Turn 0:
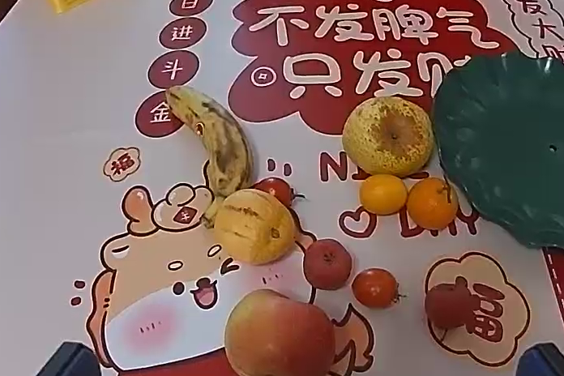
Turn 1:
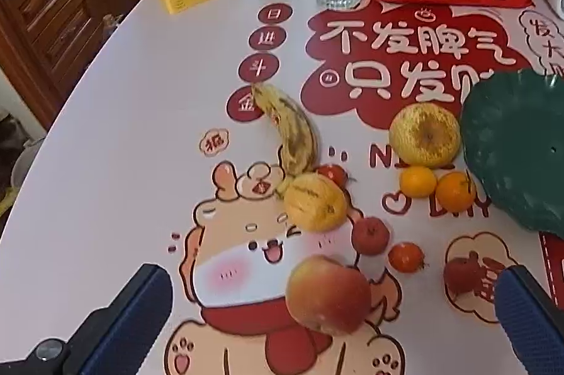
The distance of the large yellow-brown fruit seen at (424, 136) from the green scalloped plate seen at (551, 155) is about 166 millimetres.
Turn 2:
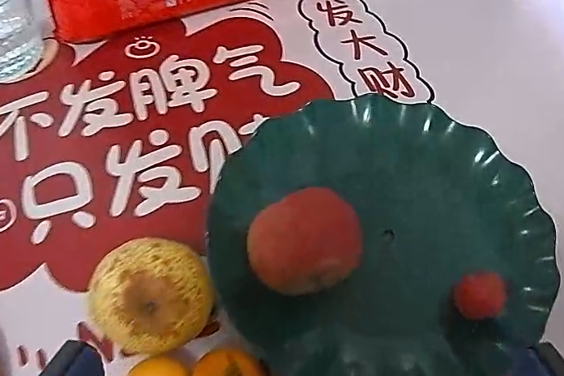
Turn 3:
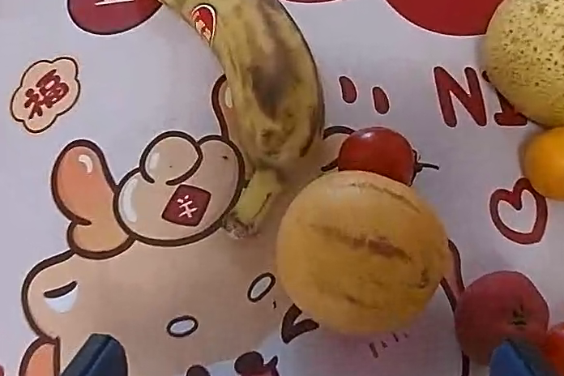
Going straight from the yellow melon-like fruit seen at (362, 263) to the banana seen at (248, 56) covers 89 millimetres.
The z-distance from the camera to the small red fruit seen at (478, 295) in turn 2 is 289 millimetres.
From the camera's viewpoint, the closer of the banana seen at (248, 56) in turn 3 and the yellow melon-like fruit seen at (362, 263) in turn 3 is the yellow melon-like fruit.
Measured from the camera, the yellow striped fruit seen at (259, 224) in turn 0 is 328 millimetres away.
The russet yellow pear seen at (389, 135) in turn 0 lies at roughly 373 millimetres from the camera.
